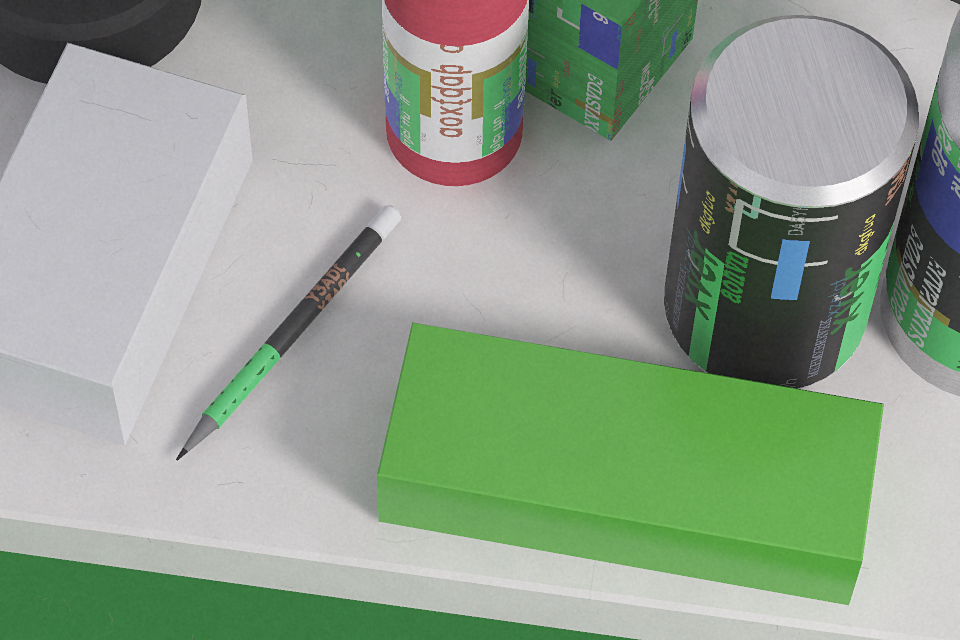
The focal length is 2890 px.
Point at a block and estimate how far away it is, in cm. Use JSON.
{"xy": [630, 463], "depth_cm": 87.4}
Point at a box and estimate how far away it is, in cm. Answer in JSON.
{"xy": [109, 233], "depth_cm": 90.3}
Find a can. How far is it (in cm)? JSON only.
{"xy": [787, 198], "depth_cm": 82.0}
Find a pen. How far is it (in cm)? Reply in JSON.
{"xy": [293, 326], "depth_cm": 92.6}
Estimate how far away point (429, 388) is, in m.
0.886
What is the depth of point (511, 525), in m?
0.884
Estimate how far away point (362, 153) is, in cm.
96.7
